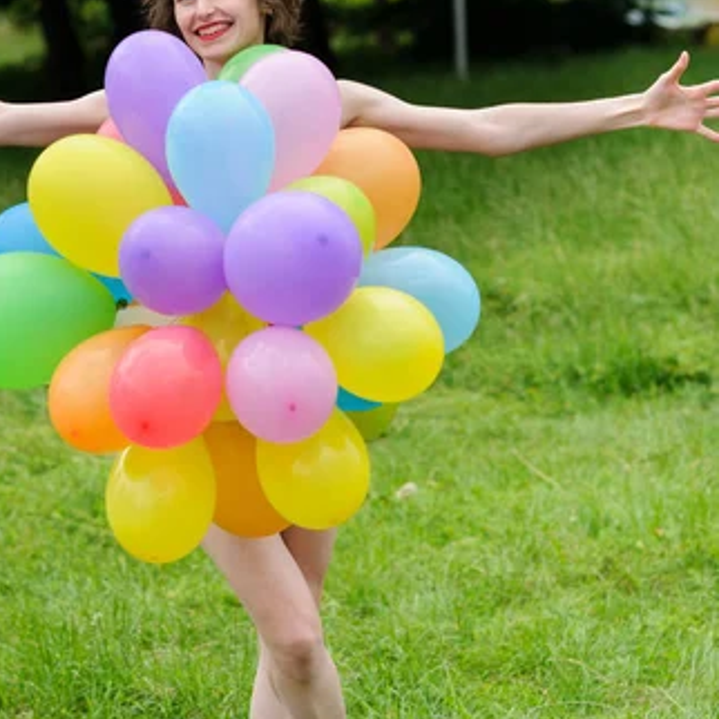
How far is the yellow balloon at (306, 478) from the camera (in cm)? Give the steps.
Opposite edges: (265, 496), (368, 454)
Actual size ≈ 19.9 cm
Size in pixels = √((368 − 265)² + (496 − 454)²) = 111 px
Focal length ≈ 1560 px
Distance from the camera = focal length × actual size ÷ size in pixels = 1560 × 19.9 ÷ 111 = 279.7 cm
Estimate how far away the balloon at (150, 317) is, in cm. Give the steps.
Opposite edges: (116, 317), (179, 319)
Actual size ≈ 11.9 cm
Size in pixels = √((179 − 116)² + (319 − 317)²) = 63 px
Distance from the camera = focal length × actual size ÷ size in pixels = 1560 × 11.9 ÷ 63 = 294.7 cm
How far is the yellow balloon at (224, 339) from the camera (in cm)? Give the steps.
Opposite edges: (203, 312), (234, 419)
Actual size ≈ 20.3 cm
Size in pixels = √((234 − 203)² + (419 − 312)²) = 111 px
Distance from the camera = focal length × actual size ÷ size in pixels = 1560 × 20.3 ÷ 111 = 285.3 cm
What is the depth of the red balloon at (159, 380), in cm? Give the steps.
Opposite edges: (165, 325), (165, 450)
Actual size ≈ 21.3 cm
Size in pixels = 450 − 325 = 125 px
Distance from the camera = focal length × actual size ÷ size in pixels = 1560 × 21.3 ÷ 125 = 265.8 cm
